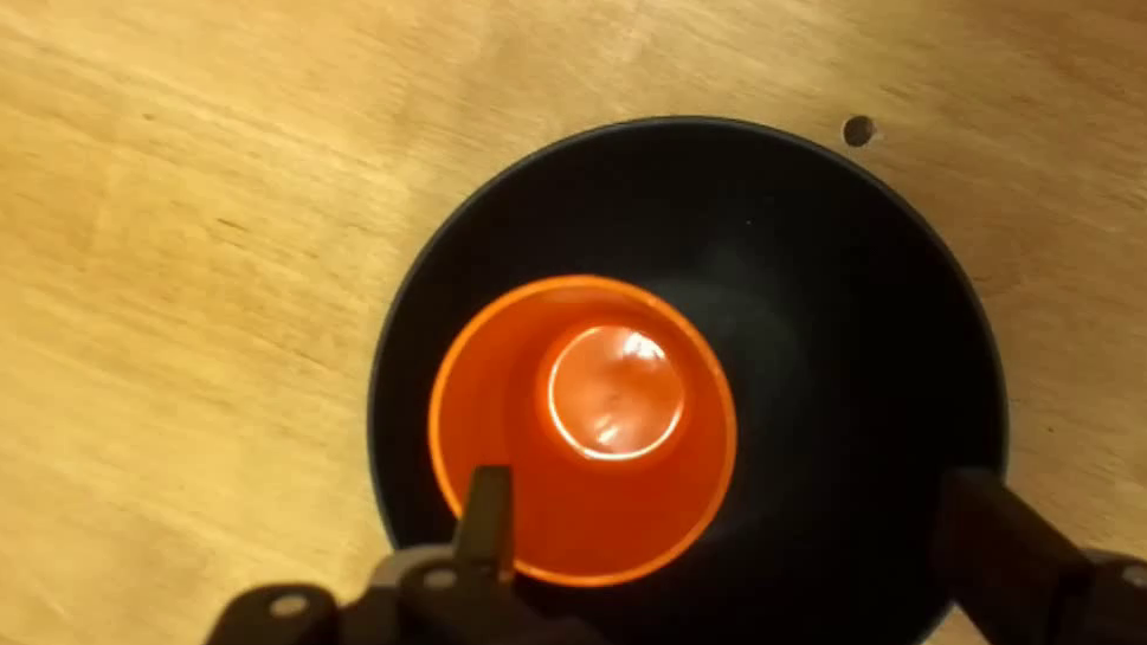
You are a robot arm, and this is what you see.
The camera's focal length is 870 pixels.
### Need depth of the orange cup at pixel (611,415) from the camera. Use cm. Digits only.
29.6

